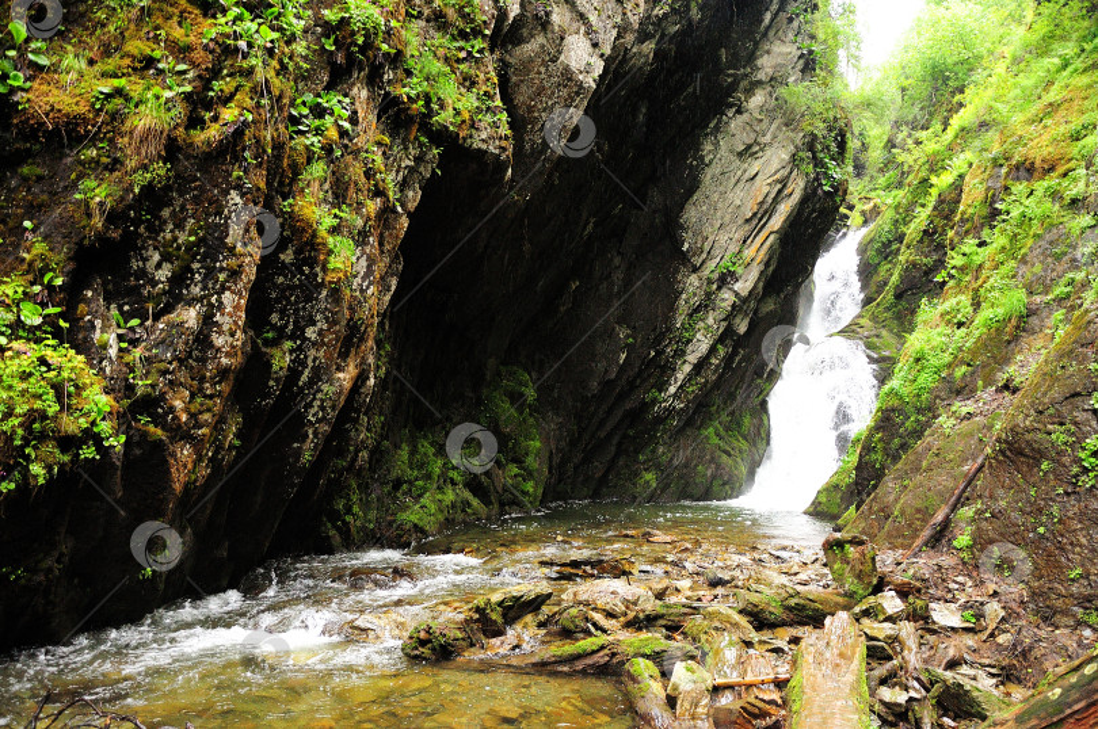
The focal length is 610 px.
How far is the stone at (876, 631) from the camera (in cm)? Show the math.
Edge pixels: (859, 625), (898, 633)
Physical size ~ 31.7 cm
Size in the image = sqrt((898 - 859)**2 + (633 - 625)**2) = 40 px
Depth = focal length * physical size / size in the image = 610 * 31.7 / 40 = 483.4 cm
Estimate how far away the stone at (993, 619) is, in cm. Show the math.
Edge pixels: (1003, 609), (981, 638)
Physical size ~ 31.0 cm
Size in the image = sqrt((1003 - 981)**2 + (638 - 609)**2) = 36 px
Depth = focal length * physical size / size in the image = 610 * 31.0 / 36 = 525.3 cm
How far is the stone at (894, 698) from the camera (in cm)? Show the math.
Edge pixels: (878, 686), (907, 709)
Physical size ~ 23.1 cm
Size in the image = sqrt((907 - 878)**2 + (709 - 686)**2) = 37 px
Depth = focal length * physical size / size in the image = 610 * 23.1 / 37 = 380.8 cm
